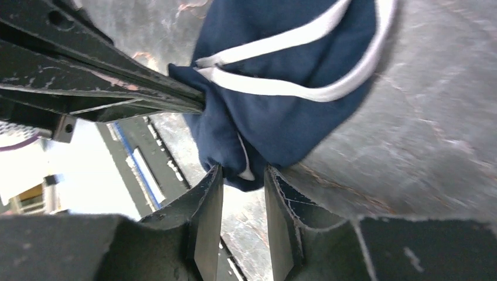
Would you need to slide right to line up with the cloth at 285,58? True or false? -> true
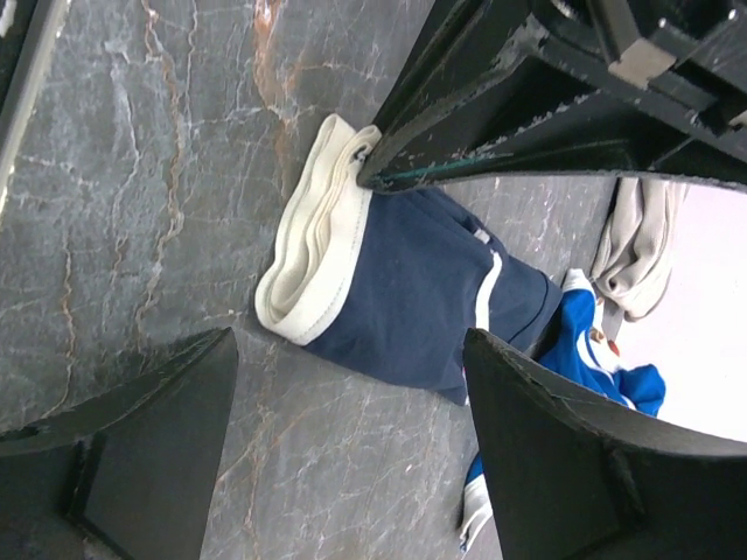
Would you need to slide right to line up with the navy cloth at 395,333? True or false? -> true
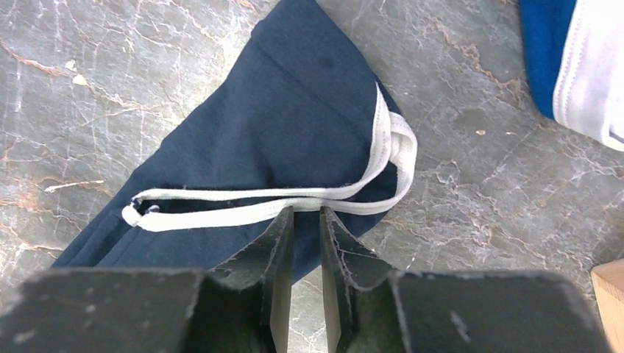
Would you need to slide right to line up with the navy cloth at 278,132? True or false? -> false
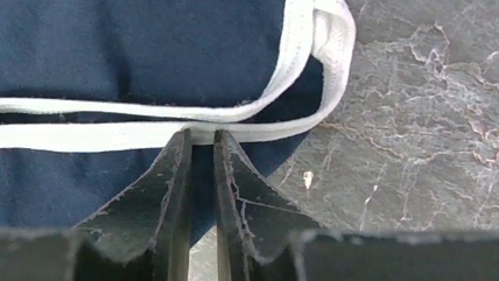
Would you need to slide right to line up with the navy cloth at 129,15? True or false? -> false
